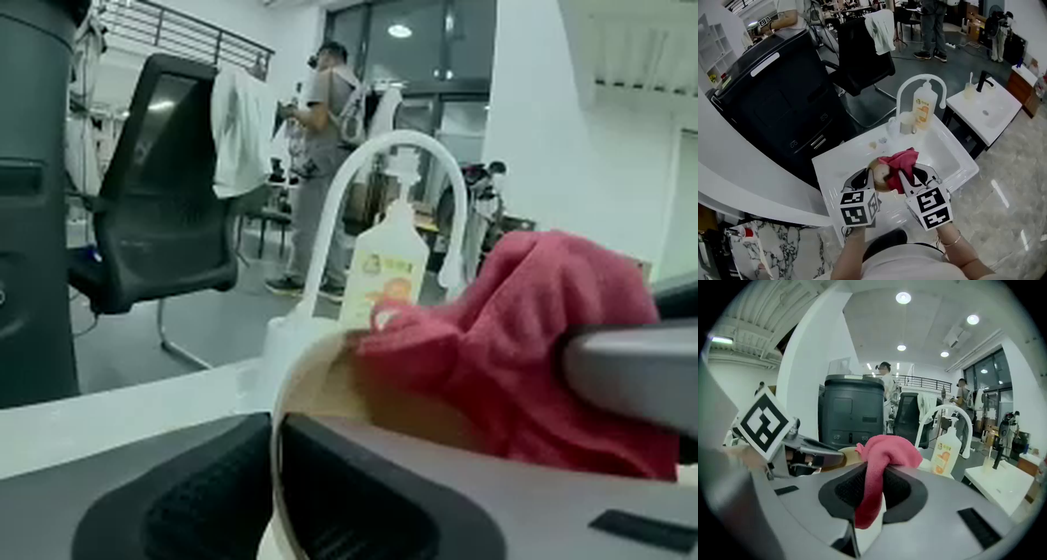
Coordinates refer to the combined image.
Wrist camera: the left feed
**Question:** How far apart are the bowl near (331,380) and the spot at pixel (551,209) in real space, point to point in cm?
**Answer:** 478.8 cm.

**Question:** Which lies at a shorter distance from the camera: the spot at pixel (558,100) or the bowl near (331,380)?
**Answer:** The bowl near (331,380).

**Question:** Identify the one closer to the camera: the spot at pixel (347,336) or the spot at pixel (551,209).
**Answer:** The spot at pixel (347,336).

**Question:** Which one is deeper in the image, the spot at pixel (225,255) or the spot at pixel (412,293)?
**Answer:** The spot at pixel (225,255).

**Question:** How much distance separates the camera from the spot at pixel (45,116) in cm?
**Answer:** 33.3 cm.

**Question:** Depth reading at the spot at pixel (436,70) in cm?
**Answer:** 490.0 cm.

